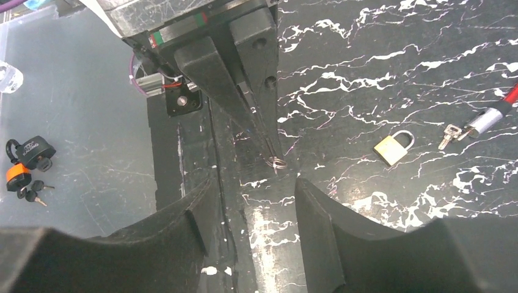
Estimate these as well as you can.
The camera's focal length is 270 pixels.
> Is it left or right that the key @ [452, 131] needs to move in order to be horizontally centred in the image?
left
> Moving the gripper left: does that take it away from the small brass padlock?
yes
